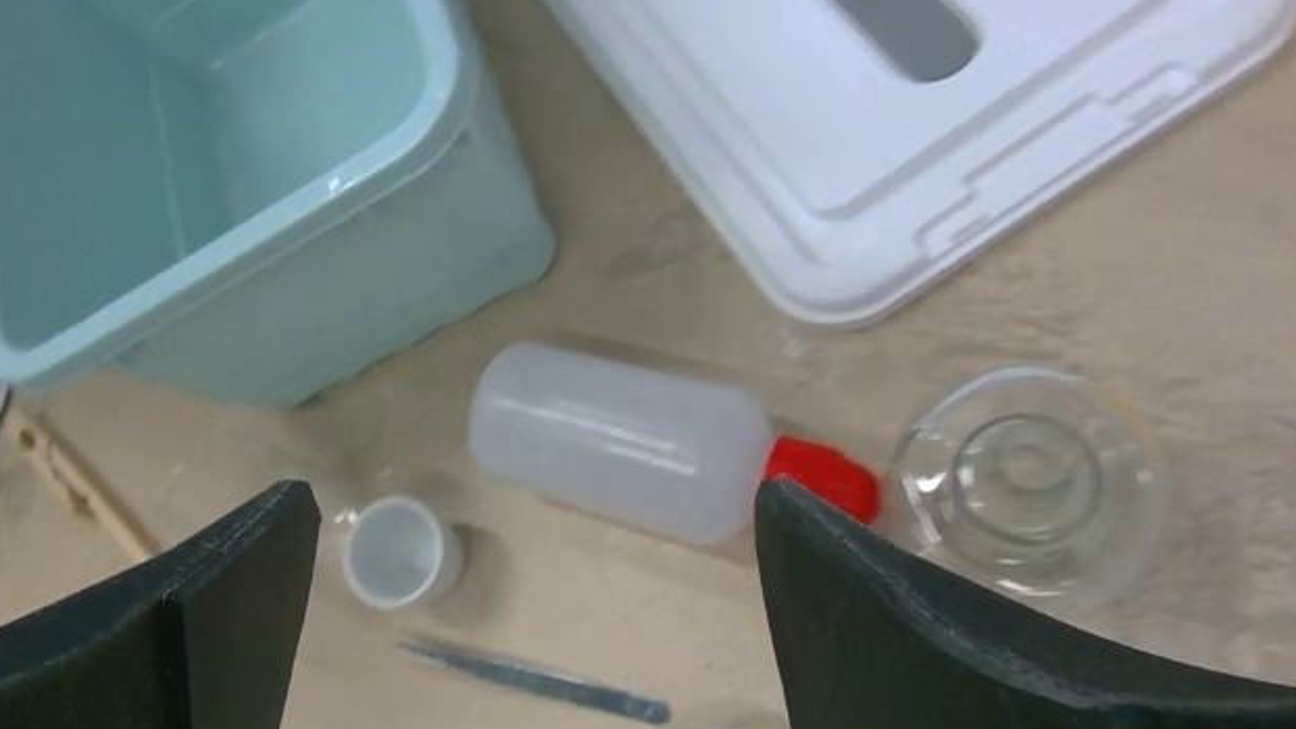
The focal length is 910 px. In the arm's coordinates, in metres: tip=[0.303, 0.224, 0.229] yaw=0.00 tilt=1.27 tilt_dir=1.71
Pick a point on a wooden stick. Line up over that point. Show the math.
Wooden stick: pixel (44, 453)
Spot straight below the gripper: (779, 622)
Gap right in the image ≈ -0.389 m
Gap up in the image ≈ 0.107 m
Image right, in the arm's axes = (cos(yaw), sin(yaw)) = (cos(0.00), sin(0.00)) = (1.000, 0.000)
Image up, in the arm's axes = (-sin(yaw), cos(yaw)) = (0.000, 1.000)
Move = gap right × image right + gap up × image up = -0.389 × (1.000, 0.000) + 0.107 × (0.000, 1.000) = (-0.389, 0.107) m
Goal = tip + move = (0.303, 0.224) + (-0.389, 0.107) = (-0.086, 0.331) m
Distance to move = √((-0.389)² + 0.107²) = 0.403 m
Lined up to begin with (within 0.02 m)? 0.403 ≥ 0.02, so no
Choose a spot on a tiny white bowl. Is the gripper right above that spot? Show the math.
Tiny white bowl: pixel (401, 550)
Spot straight below the gripper: (779, 622)
Gap right in the image ≈ -0.148 m
Gap up in the image ≈ 0.033 m
Image right, in the arm's axes = (cos(yaw), sin(yaw)) = (cos(0.00), sin(0.00)) = (1.000, 0.000)
Image up, in the arm's axes = (-sin(yaw), cos(yaw)) = (0.000, 1.000)
Move = gap right × image right + gap up × image up = -0.148 × (1.000, 0.000) + 0.033 × (0.000, 1.000) = (-0.148, 0.033) m
Goal = tip + move = (0.303, 0.224) + (-0.148, 0.033) = (0.155, 0.257) m
Distance to move = √((-0.148)² + 0.033²) = 0.152 m
Lined up (within 0.02 m)? 0.152 ≥ 0.02, so no
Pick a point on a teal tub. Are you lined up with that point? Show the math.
Teal tub: pixel (138, 123)
Spot straight below the gripper: (779, 622)
Gap right in the image ≈ -0.291 m
Gap up in the image ≈ 0.259 m
Image right, in the arm's axes = (cos(yaw), sin(yaw)) = (cos(0.00), sin(0.00)) = (1.000, 0.000)
Image up, in the arm's axes = (-sin(yaw), cos(yaw)) = (0.000, 1.000)
Move = gap right × image right + gap up × image up = -0.291 × (1.000, 0.000) + 0.259 × (0.000, 1.000) = (-0.291, 0.259) m
Goal = tip + move = (0.303, 0.224) + (-0.291, 0.259) = (0.012, 0.483) m
Distance to move = √((-0.291)² + 0.259²) = 0.390 m
Lined up (within 0.02 m)? 0.390 ≥ 0.02, so no
